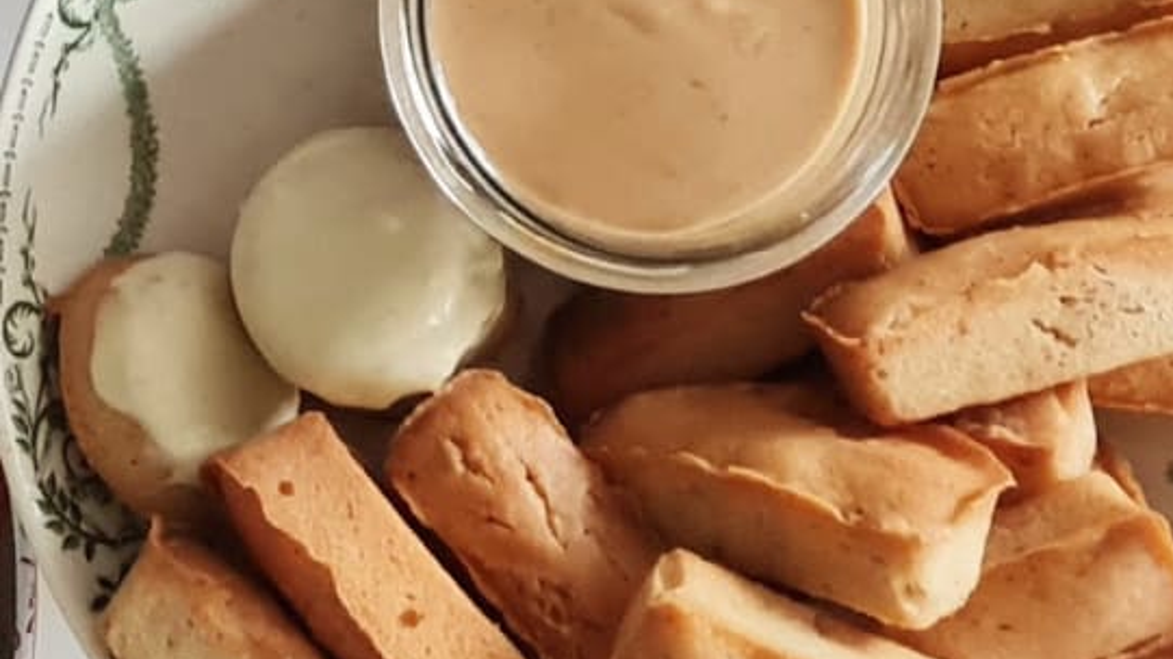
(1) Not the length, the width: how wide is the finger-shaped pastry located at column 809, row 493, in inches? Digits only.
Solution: 1.4
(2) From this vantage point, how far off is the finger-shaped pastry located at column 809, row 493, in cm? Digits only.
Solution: 63.8
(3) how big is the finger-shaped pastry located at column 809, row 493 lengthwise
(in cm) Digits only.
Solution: 7.3
